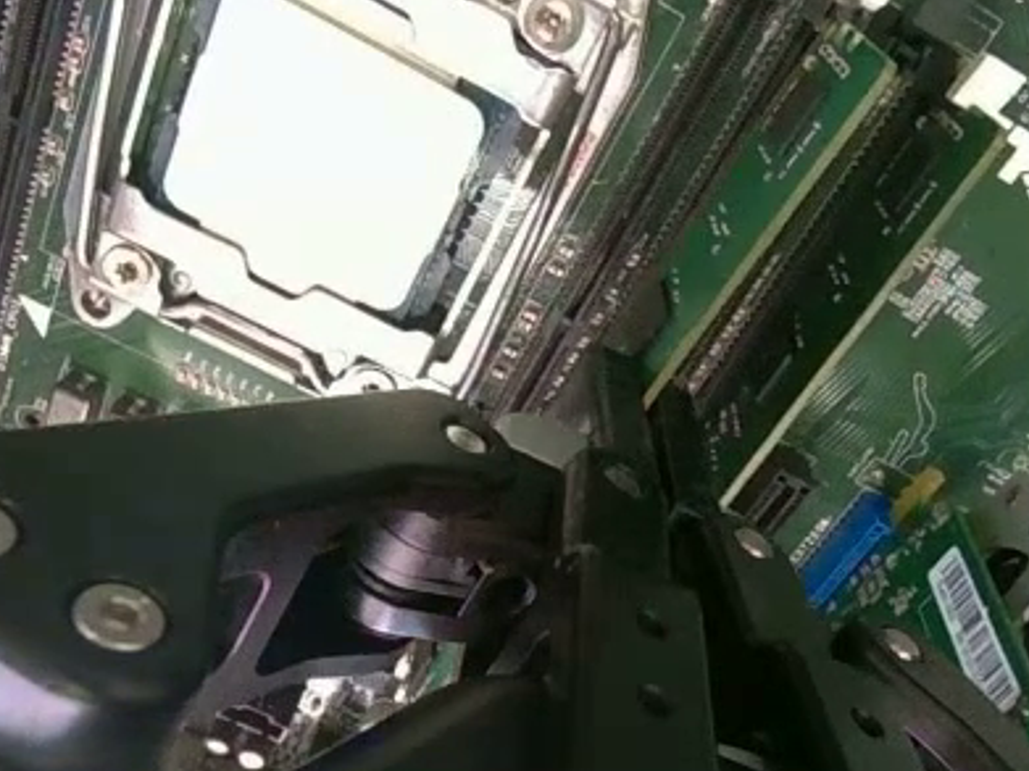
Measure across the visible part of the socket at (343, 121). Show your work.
Actual span ~ 7.1 cm
Opposite edges: (134, 69), (581, 181)
Span in the image = sqrt((581 - 134)**2 + (181 - 69)**2) = 461 px
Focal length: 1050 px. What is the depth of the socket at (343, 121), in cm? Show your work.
Distance = focal length * actual span / span in the image = 1050 * 7.1 / 461 = 16.2 cm
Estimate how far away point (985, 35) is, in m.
0.150
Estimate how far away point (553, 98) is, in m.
0.157
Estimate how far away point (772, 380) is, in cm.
16.1
